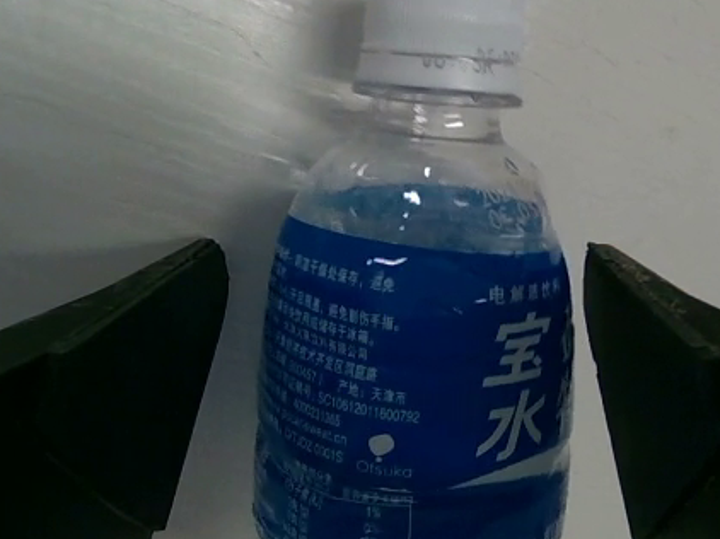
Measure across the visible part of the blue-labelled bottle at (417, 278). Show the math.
True span ≈ 5.2 cm
Edge pixels: (271, 274), (569, 284)
Apparent span = √((569 - 271)² + (284 - 274)²) = 298 px
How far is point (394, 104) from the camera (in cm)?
11.6
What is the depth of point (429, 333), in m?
0.10
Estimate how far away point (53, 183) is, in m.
0.13
